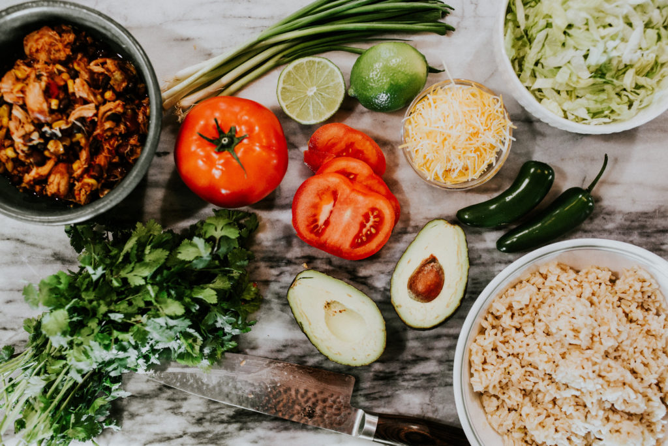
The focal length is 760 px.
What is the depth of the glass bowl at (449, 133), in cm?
63.2
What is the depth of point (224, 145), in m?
0.60
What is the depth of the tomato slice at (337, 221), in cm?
61.2
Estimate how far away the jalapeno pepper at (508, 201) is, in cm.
63.0
